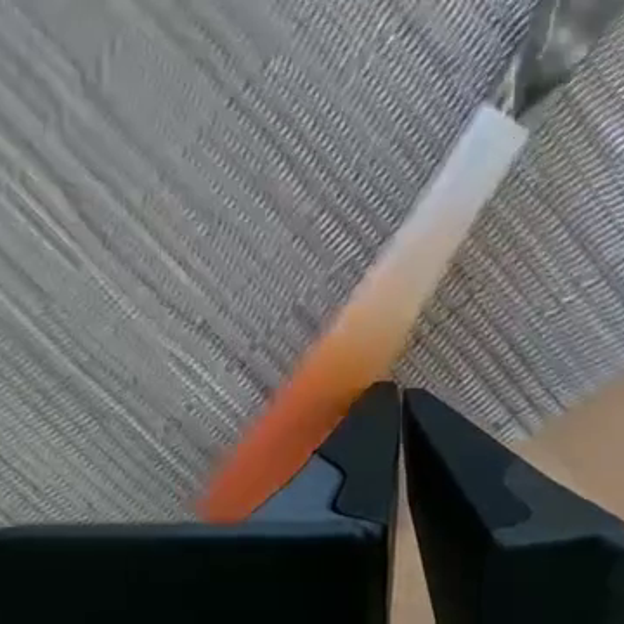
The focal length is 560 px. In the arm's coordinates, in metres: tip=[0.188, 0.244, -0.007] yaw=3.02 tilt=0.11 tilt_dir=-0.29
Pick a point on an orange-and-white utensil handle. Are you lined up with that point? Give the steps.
Orange-and-white utensil handle: pixel (401, 279)
Going straight down, the gripper lands at: (403, 377)
Offset right in the picture ~ -0.001 m
Offset up in the picture ~ 0.025 m
Picture right, in the arm's axes = (cos(yaw), sin(yaw)) = (cos(3.02), sin(3.02)) = (-0.993, 0.121)
Picture up, in the arm's axes = (-sin(yaw), cos(yaw)) = (-0.121, -0.993)
Move = offset right * picture right + offset up * picture up = -0.001 * (-0.993, 0.121) + 0.025 * (-0.121, -0.993) = (-0.002, -0.025) m
Target = tip + move = (0.188, 0.244) + (-0.002, -0.025) = (0.186, 0.219) m
Length of the move = sqrt((-0.002)**2 + (-0.025)**2) = 0.025 m
Lined up (within 0.02 m)? 0.025 >= 0.02, so no
